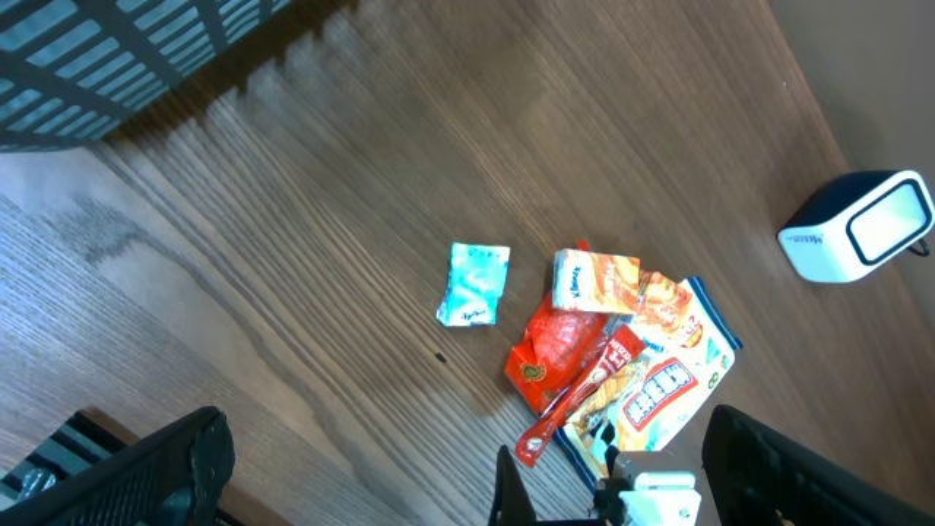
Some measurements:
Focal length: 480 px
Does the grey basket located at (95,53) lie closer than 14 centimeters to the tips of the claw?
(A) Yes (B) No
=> (B)
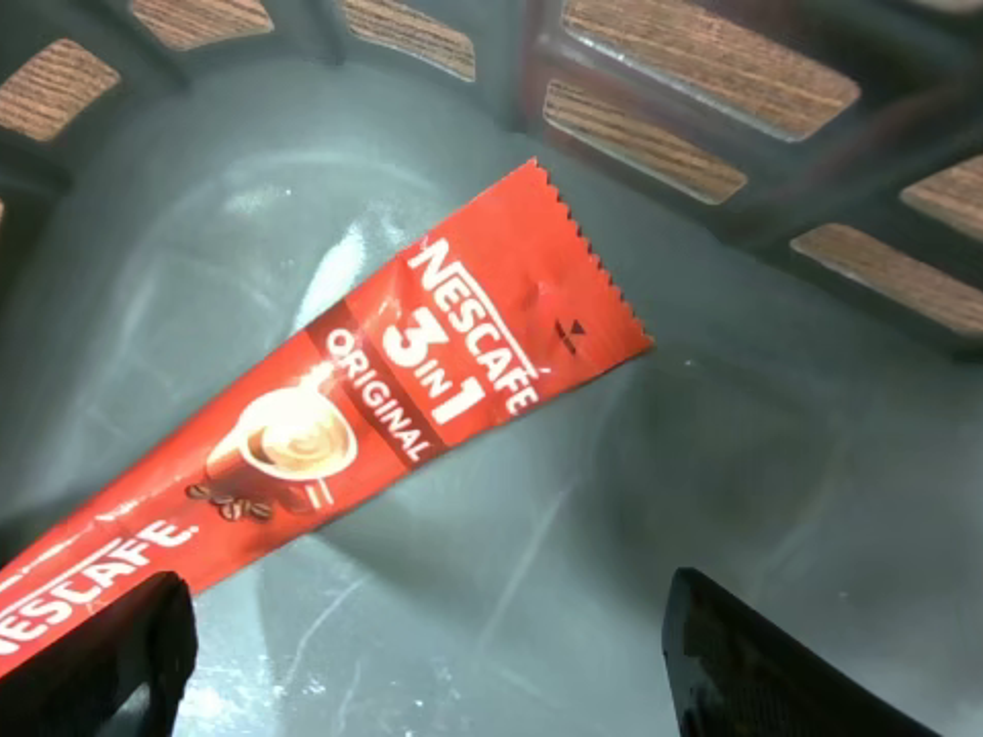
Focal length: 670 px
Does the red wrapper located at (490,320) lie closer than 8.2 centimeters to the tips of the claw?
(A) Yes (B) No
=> (A)
